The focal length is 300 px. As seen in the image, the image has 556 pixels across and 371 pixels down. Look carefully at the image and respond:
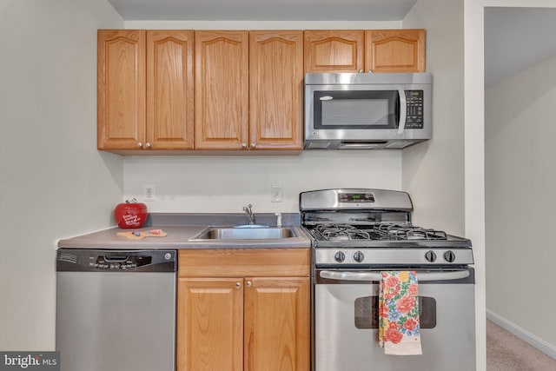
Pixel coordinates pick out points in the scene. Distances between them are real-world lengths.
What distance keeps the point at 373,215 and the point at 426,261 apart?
2.21 feet

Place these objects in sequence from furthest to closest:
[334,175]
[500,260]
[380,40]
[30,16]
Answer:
1. [500,260]
2. [334,175]
3. [380,40]
4. [30,16]

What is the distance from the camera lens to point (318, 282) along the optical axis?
57.7 inches

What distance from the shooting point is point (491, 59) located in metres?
2.42

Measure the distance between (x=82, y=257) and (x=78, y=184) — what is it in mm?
425

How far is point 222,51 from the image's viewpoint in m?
1.86

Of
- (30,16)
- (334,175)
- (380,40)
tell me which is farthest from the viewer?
(334,175)

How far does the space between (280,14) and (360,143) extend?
1050 mm

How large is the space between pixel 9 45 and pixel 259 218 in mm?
1565

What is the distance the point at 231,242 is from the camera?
1.53 meters

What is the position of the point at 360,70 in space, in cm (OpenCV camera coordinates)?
(52, -72, 188)

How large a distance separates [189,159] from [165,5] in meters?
1.02

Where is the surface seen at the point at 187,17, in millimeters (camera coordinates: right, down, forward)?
(-643, -1187, 2115)

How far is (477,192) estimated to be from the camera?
4.96 ft

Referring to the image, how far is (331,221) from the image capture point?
2.10m

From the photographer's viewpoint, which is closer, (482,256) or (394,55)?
(482,256)

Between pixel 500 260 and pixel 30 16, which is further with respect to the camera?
pixel 500 260

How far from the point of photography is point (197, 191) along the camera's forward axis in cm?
219

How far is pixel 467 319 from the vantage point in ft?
4.77

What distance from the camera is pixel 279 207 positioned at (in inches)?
86.4

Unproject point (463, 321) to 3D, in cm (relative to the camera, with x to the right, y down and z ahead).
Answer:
(90, 66, 145)

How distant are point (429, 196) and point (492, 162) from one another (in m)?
1.63

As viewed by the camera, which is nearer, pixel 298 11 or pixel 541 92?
pixel 298 11
